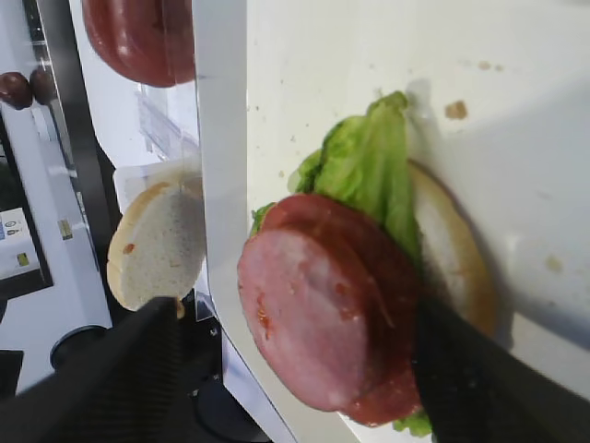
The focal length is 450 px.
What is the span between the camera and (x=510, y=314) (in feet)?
0.44

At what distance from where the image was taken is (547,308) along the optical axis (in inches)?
4.83

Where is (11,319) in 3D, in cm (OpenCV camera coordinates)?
(-112.9, 44.3, 179.2)

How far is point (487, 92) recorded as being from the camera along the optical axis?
121mm

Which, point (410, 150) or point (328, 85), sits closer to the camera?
point (410, 150)

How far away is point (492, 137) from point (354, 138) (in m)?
0.04

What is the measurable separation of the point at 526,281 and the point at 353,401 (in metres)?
0.06

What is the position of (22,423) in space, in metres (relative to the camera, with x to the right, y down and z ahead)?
(-0.040, 0.031, 0.066)

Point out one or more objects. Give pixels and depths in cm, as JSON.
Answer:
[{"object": "pink-faced meat patty", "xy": [308, 323], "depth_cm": 13.8}]

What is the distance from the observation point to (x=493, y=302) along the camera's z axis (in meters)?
0.14

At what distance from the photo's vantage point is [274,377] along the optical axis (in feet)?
0.87

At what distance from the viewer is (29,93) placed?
108.2 centimetres

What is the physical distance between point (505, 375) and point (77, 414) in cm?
7.2

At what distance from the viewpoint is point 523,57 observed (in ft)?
0.36

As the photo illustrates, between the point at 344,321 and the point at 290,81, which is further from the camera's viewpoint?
the point at 290,81

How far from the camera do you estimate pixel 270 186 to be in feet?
0.79

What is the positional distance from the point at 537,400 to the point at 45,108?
1136 mm

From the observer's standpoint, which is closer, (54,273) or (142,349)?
(142,349)
